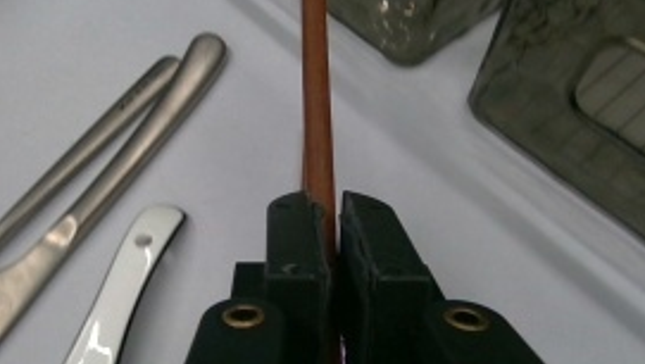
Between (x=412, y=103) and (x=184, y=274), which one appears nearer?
(x=184, y=274)

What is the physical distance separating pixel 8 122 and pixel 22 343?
0.102 metres

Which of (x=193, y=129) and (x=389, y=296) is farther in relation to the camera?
(x=193, y=129)

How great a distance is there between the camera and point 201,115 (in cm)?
21.6

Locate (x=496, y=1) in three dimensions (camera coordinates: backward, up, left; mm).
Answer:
(-241, 81, -77)

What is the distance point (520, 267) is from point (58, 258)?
161mm

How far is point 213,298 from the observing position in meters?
0.173

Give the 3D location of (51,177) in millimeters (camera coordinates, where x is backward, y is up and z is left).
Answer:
(-195, 2, 107)

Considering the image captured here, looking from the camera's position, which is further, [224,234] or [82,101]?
[82,101]

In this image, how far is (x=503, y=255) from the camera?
0.184 m

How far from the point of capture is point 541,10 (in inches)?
6.51

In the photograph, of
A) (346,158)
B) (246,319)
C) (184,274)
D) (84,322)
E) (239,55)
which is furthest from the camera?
(239,55)

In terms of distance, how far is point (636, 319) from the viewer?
17.4 cm

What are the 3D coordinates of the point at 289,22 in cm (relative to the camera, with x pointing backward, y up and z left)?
(-24.6, 7.5, 1.6)

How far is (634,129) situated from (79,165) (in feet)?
0.716

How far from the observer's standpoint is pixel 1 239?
0.590ft

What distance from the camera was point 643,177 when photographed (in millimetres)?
171

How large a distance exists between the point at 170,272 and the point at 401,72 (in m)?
0.128

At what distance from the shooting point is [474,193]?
19.7cm

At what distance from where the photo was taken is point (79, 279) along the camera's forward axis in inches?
6.87

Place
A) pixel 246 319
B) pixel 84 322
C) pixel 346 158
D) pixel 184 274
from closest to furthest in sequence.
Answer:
pixel 246 319
pixel 84 322
pixel 184 274
pixel 346 158

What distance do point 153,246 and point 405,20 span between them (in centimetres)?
13.2

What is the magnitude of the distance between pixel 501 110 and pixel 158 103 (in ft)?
0.445
